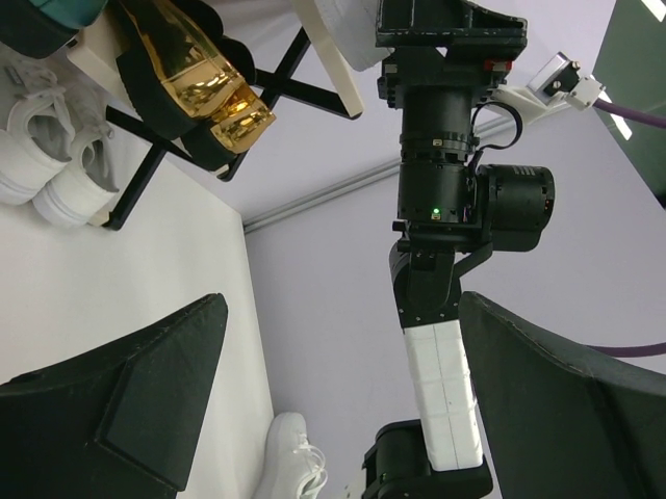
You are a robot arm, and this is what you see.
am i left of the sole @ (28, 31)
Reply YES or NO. NO.
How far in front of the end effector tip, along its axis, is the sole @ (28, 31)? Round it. 8 inches.
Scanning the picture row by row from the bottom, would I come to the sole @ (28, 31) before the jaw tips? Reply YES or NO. NO.
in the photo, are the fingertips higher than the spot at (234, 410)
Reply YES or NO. YES.
